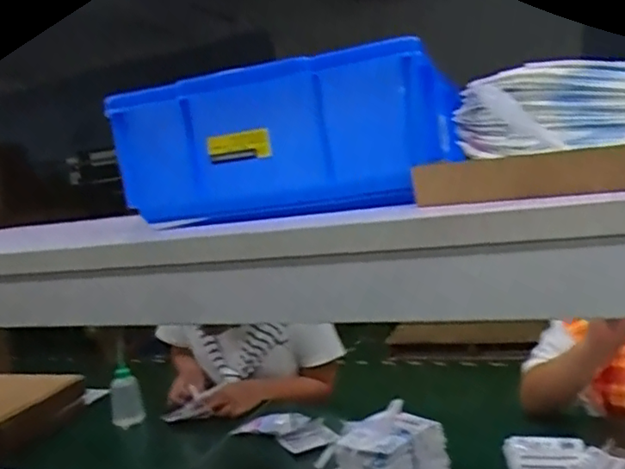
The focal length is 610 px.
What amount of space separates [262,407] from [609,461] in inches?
28.54

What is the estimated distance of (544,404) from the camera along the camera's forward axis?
3.477 ft

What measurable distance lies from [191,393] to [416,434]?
2.001ft

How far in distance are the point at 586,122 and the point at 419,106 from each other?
0.12m

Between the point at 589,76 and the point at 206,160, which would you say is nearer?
the point at 589,76

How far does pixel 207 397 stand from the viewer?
4.273 feet

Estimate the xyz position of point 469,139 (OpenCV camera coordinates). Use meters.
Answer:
(0.108, -0.065, 0.420)

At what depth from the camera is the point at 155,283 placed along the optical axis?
1025 mm

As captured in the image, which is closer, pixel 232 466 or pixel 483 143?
pixel 483 143

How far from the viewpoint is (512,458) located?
0.94 m

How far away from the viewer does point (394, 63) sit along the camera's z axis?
1.325 ft

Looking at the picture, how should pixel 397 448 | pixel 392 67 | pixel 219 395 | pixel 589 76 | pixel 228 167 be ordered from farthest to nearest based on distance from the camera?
pixel 219 395 > pixel 397 448 > pixel 228 167 > pixel 392 67 > pixel 589 76

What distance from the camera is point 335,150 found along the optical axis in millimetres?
428

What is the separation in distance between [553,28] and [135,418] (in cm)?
109.1

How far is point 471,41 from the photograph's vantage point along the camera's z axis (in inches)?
26.15

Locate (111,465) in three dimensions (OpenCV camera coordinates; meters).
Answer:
(-0.428, 0.490, 1.297)

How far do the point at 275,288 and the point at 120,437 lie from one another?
18.47 inches

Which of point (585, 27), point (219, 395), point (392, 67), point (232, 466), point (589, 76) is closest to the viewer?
point (589, 76)

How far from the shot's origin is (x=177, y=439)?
1308 millimetres

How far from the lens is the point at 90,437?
50.92 inches

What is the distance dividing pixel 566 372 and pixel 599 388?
175mm

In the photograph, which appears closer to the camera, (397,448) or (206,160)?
(206,160)

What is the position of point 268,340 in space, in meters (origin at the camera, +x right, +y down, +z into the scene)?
(-0.102, 0.245, 1.406)
